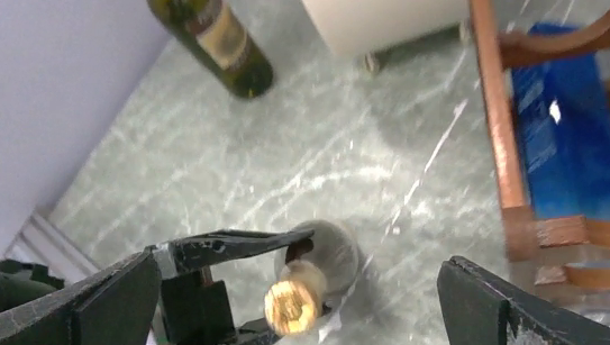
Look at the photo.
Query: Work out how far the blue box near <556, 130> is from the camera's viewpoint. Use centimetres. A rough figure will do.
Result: 43 centimetres
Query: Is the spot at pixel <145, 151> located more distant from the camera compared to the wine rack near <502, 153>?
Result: Yes
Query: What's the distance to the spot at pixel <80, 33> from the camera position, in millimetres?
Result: 740 millimetres
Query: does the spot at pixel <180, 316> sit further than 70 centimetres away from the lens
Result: No
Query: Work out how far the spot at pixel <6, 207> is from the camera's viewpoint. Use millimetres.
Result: 747 millimetres
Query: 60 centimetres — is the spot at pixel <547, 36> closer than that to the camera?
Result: Yes
